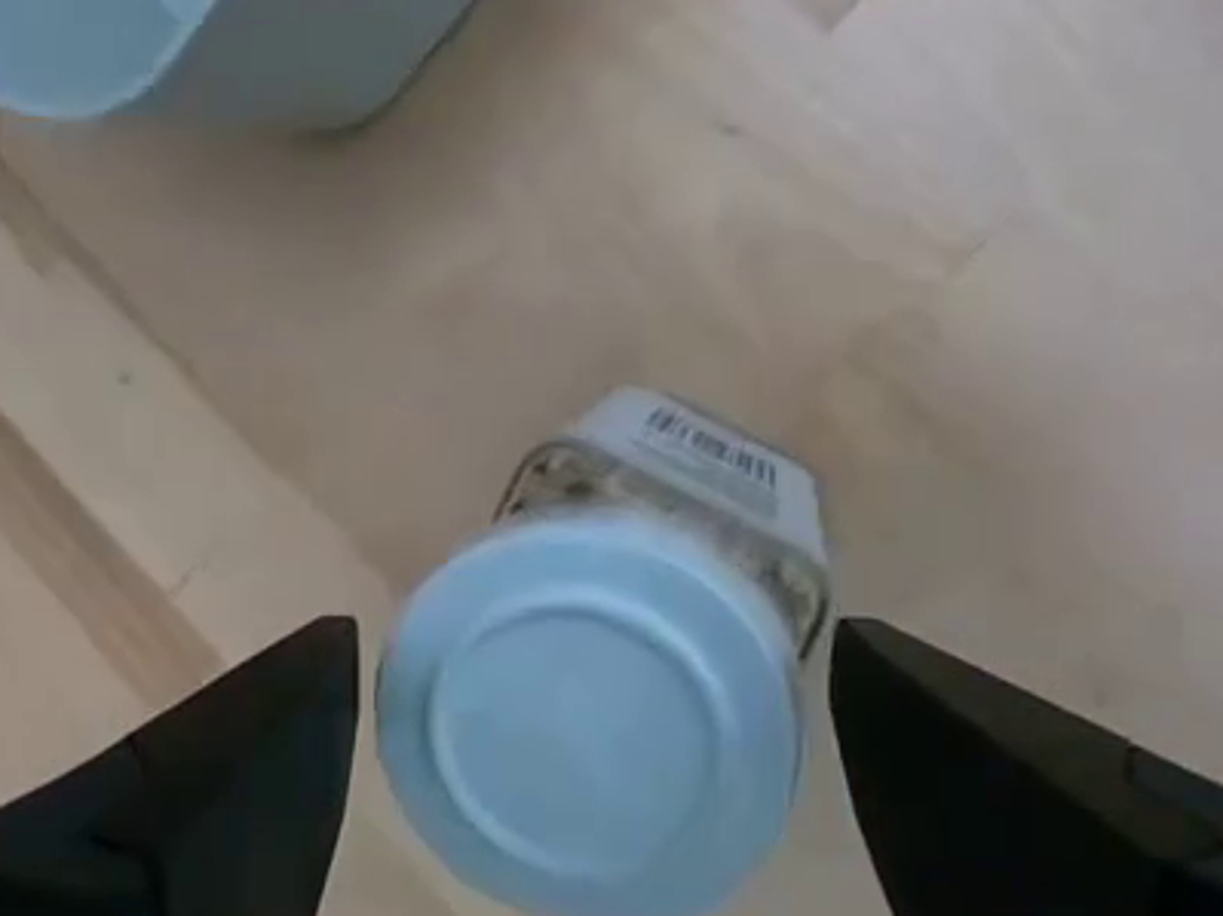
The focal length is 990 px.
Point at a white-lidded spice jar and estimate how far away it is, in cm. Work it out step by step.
Position in the image: (590, 727)
Edges: (416, 593), (806, 723)
Apparent size = sqrt((806 - 416)^2 + (723 - 593)^2) = 411 px
Actual size: about 4.1 cm
Distance from the camera = focal length * actual size / apparent size = 990 * 4.1 / 411 = 9.9 cm
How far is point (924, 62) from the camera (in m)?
0.173
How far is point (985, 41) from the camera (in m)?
0.170
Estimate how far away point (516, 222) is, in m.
0.199
